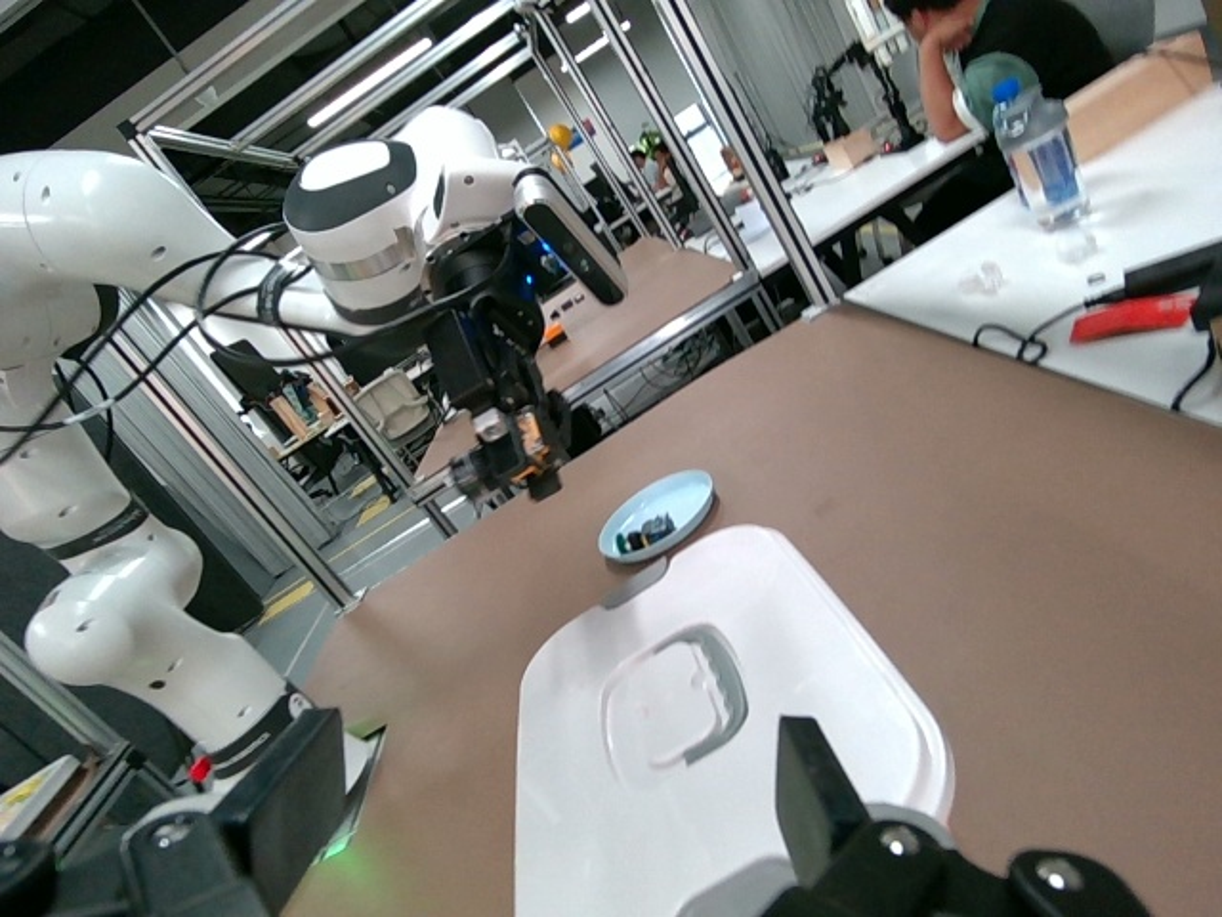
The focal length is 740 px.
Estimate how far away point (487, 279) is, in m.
0.502
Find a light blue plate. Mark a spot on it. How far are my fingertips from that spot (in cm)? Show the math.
Where the fingertips would meet: at (567, 730), depth ~ 16.4 cm
Light blue plate: at (680, 497), depth ~ 104.3 cm
Ahead = object depth - fingertip depth = 104.3 - 16.4 = 87.9 cm
Right of the fingertips ~ 10.2 cm
Down from the fingertips ~ -0.9 cm
Straight-line distance = sqrt(ahead**2 + right**2 + down**2) = sqrt(87.9**2 + 10.2**2 + (-0.9)**2) = 88.5 cm
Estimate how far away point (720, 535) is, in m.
0.606
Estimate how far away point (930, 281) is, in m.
1.257
